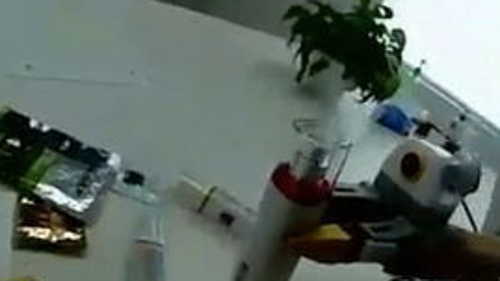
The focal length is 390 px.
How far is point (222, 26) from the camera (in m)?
1.393
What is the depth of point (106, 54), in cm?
67.4
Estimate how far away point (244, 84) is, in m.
0.928
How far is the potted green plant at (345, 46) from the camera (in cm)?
114.8
